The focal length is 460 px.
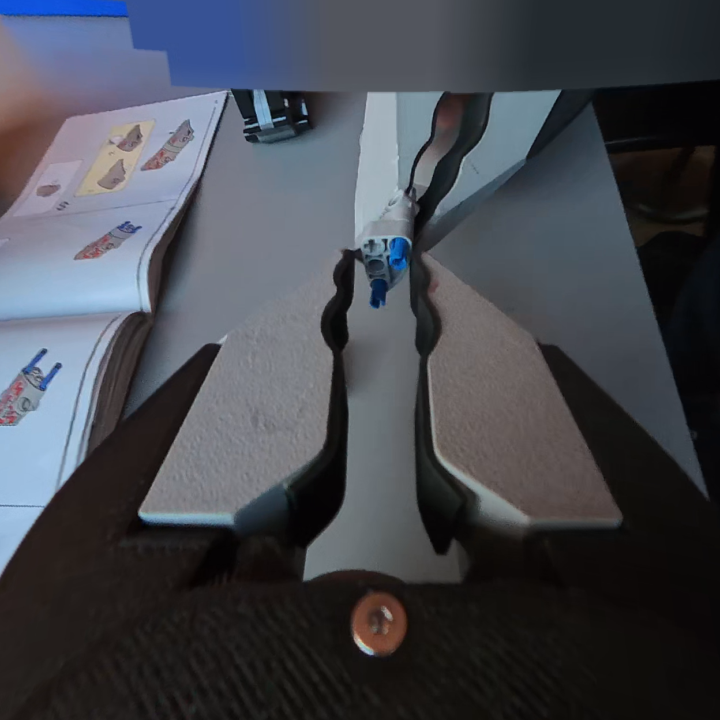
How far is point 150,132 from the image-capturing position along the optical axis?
0.312m

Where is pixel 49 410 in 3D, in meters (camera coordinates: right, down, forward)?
(-0.123, 0.017, 0.198)

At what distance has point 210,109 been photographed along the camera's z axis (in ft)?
1.013

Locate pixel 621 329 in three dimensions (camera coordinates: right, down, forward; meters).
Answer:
(0.105, -0.014, 0.181)

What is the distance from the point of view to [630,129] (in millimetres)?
323

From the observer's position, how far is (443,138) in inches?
7.38

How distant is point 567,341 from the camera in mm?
183

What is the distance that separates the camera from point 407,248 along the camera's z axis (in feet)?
0.436

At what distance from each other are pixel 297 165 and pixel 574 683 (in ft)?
0.883

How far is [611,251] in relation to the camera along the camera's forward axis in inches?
7.73

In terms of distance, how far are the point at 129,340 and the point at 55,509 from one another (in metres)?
0.161

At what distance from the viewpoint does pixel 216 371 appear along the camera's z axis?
0.298 ft

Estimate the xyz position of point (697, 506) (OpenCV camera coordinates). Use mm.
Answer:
(48, 20, 66)

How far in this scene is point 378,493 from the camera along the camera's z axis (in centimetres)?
17.4

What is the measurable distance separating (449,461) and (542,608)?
0.92 inches

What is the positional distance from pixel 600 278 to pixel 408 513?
12.5 cm

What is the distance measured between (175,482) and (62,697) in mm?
26

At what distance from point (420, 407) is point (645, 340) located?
0.139 metres
